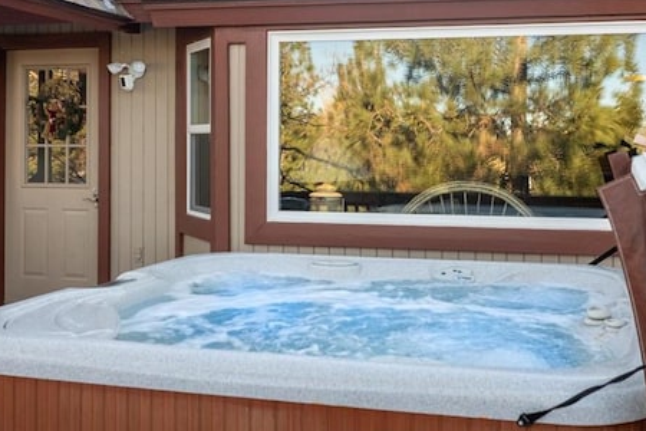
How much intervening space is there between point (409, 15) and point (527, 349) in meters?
2.57

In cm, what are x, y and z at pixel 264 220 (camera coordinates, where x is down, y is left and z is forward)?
(3, 39, 527)

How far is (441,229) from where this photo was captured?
504 cm

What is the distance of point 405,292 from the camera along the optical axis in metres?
4.42

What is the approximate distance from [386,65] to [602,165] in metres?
1.59

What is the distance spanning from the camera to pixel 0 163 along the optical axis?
648 centimetres

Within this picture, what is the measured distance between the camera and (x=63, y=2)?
4962 millimetres

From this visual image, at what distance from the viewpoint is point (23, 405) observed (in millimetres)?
2488

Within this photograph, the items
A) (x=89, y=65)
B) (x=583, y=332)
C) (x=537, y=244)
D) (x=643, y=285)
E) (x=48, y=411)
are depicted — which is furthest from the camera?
(x=89, y=65)

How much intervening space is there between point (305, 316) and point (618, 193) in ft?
6.86

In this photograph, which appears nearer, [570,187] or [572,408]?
[572,408]

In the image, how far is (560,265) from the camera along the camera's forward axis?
451 centimetres

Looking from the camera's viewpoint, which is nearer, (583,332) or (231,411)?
(231,411)

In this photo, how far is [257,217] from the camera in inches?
208

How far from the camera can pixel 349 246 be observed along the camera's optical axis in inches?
202

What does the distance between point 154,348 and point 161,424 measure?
0.23 meters

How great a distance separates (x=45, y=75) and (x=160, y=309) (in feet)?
11.0

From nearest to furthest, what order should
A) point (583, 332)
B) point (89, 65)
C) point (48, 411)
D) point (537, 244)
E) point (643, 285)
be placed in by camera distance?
point (643, 285) < point (48, 411) < point (583, 332) < point (537, 244) < point (89, 65)

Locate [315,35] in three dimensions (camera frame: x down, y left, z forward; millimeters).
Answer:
(-1206, 51, 5230)

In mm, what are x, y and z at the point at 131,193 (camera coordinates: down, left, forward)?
(-174, 1508, 6169)

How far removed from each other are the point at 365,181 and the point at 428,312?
1644 mm

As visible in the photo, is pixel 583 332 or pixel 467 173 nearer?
pixel 583 332

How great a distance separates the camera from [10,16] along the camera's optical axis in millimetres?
5608
